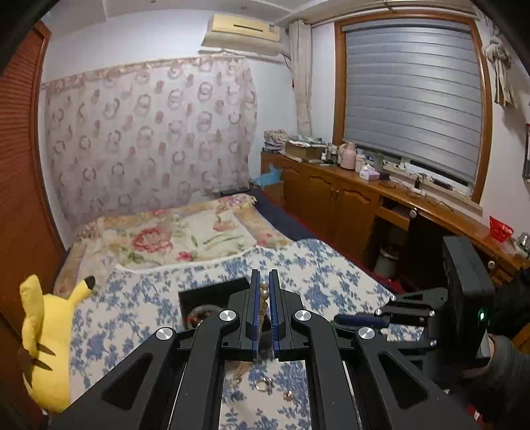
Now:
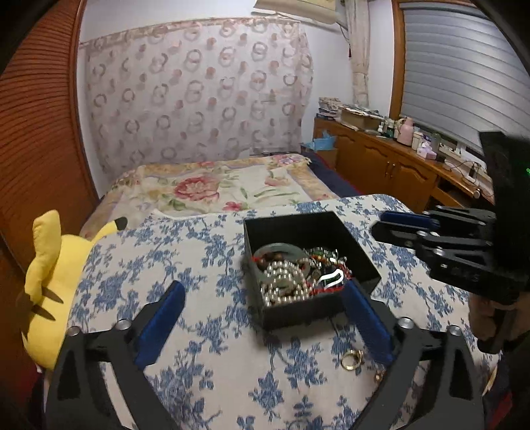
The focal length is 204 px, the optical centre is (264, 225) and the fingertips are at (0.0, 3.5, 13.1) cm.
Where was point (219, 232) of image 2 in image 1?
[166, 296]
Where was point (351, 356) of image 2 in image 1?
[263, 382]
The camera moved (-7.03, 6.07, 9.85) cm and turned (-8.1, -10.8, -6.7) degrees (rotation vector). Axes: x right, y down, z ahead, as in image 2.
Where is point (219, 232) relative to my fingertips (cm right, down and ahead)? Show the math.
In image 1: (166, 296)
Lens distortion: too large to triangulate
Estimated depth ≈ 32.4 cm
Right of the camera ≈ -7.3 cm
Down from the camera ≈ 1.2 cm
Offset = (right, down, depth) - fingertips = (-7.3, 1.2, 32.4) - (0.0, 3.5, 13.1) = (-7.3, -2.3, 19.3) cm
Between the fingers? no
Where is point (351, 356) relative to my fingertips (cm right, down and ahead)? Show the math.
In image 1: (263, 382)
Lens distortion: too large to triangulate
Estimated depth ≈ 16.7 cm
Right of the camera ≈ 9.1 cm
Down from the camera ≈ 13.8 cm
Offset = (right, down, depth) - fingertips = (9.1, 13.8, 16.7) - (0.0, 3.5, 13.1) = (9.1, 10.3, 3.6) cm
Between the fingers? no
